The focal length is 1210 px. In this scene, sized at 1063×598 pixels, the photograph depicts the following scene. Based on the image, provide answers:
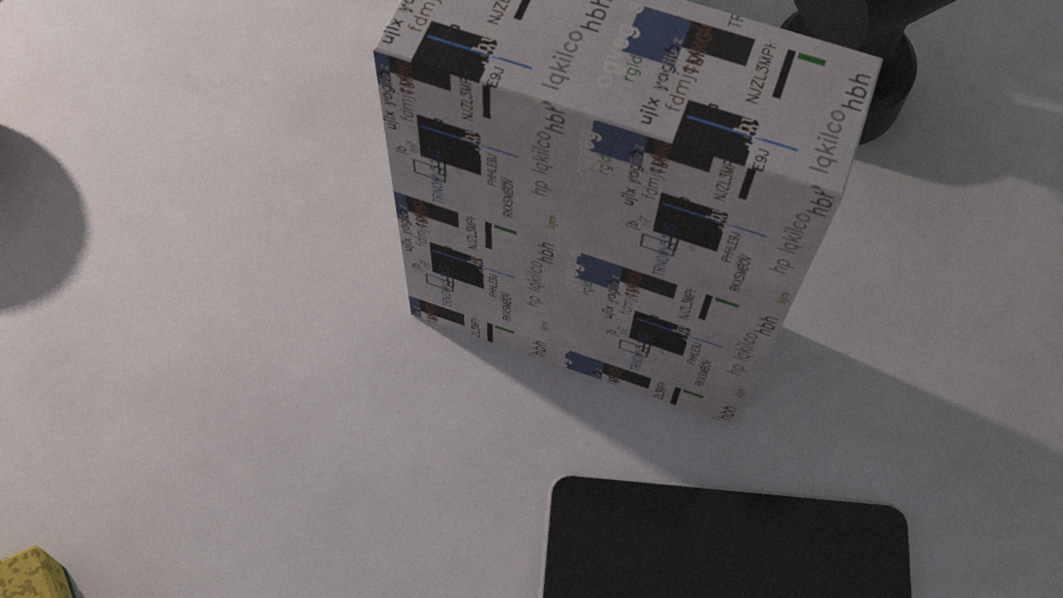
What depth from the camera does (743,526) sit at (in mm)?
525

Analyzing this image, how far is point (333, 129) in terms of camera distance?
0.624m

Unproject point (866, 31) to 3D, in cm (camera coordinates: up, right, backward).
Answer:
(11.9, 14.8, -53.8)

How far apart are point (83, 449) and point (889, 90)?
1.371 ft

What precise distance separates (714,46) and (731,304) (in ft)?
0.342

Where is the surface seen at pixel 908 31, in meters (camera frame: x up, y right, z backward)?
(0.146, 0.206, -0.662)

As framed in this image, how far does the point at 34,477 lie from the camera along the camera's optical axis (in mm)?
536

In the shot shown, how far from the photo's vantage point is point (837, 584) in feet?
1.689

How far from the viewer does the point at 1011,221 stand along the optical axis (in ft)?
1.997

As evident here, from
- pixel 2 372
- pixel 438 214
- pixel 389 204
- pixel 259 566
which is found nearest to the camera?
pixel 438 214

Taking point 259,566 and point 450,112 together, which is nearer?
point 450,112

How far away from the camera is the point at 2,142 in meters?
0.616

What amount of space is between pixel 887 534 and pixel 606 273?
0.175 metres

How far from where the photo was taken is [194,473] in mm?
539

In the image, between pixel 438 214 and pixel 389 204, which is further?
pixel 389 204

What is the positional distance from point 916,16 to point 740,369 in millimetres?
188

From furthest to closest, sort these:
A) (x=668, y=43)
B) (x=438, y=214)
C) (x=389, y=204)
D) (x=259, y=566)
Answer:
(x=389, y=204) > (x=259, y=566) > (x=438, y=214) > (x=668, y=43)

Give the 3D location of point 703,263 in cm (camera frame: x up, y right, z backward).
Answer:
(1.3, 6.3, -44.3)

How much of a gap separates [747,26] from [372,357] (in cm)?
24.6

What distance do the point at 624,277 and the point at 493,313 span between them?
0.292 ft

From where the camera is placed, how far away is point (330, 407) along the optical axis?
555mm

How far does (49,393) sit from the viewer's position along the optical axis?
1.819 ft

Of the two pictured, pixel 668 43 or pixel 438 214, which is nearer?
pixel 668 43
